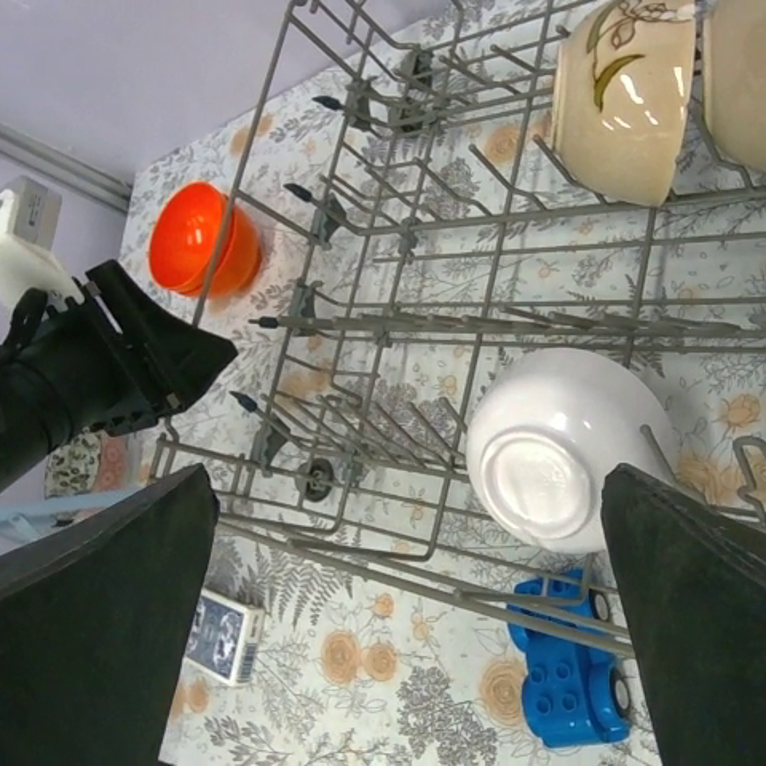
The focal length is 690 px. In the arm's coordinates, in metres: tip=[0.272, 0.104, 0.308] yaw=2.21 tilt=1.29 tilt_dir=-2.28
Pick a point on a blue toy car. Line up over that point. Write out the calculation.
Blue toy car: pixel (575, 690)
Where the gripper would land: (751, 569)
Offset right in the picture: about -0.092 m
Offset up in the picture: about -0.062 m
Picture right, in the arm's axes = (cos(yaw), sin(yaw)) = (cos(2.21), sin(2.21)) = (-0.597, 0.803)
Picture up, in the arm's axes = (-sin(yaw), cos(yaw)) = (-0.803, -0.597)
Move = offset right * picture right + offset up * picture up = -0.092 * (-0.597, 0.803) + (-0.062) * (-0.803, -0.597) = (0.105, -0.037) m
Target = tip + move = (0.272, 0.104) + (0.105, -0.037) = (0.377, 0.067) m
Length of the move = sqrt(0.105^2 + (-0.037)^2) = 0.111 m
Lined up before the move (within 0.02 m)? 0.111 >= 0.02, so no
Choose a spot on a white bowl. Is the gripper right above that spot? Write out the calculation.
White bowl: pixel (565, 407)
Where the gripper would land: (751, 569)
Offset right in the picture: about -0.044 m
Offset up in the picture: about 0.069 m
Picture right, in the arm's axes = (cos(yaw), sin(yaw)) = (cos(2.21), sin(2.21)) = (-0.597, 0.803)
Picture up, in the arm's axes = (-sin(yaw), cos(yaw)) = (-0.803, -0.597)
Move = offset right * picture right + offset up * picture up = -0.044 * (-0.597, 0.803) + 0.069 * (-0.803, -0.597) = (-0.029, -0.077) m
Target = tip + move = (0.272, 0.104) + (-0.029, -0.077) = (0.243, 0.027) m
Length of the move = sqrt((-0.029)^2 + (-0.077)^2) = 0.082 m
Lined up (within 0.02 m)? 0.082 >= 0.02, so no
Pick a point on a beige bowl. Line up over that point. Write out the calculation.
Beige bowl: pixel (626, 56)
Where the gripper would land: (751, 569)
Offset right in the picture: about 0.011 m, ignoring height (the point only appears left of the landing spot because of the viewpoint)
Offset up in the picture: about 0.235 m
Picture right, in the arm's axes = (cos(yaw), sin(yaw)) = (cos(2.21), sin(2.21)) = (-0.597, 0.803)
Picture up, in the arm's axes = (-sin(yaw), cos(yaw)) = (-0.803, -0.597)
Move = offset right * picture right + offset up * picture up = 0.011 * (-0.597, 0.803) + 0.235 * (-0.803, -0.597) = (-0.195, -0.131) m
Target = tip + move = (0.272, 0.104) + (-0.195, -0.131) = (0.077, -0.027) m
Length of the move = sqrt((-0.195)^2 + (-0.131)^2) = 0.235 m
Lined up before the move (within 0.02 m)? 0.235 >= 0.02, so no
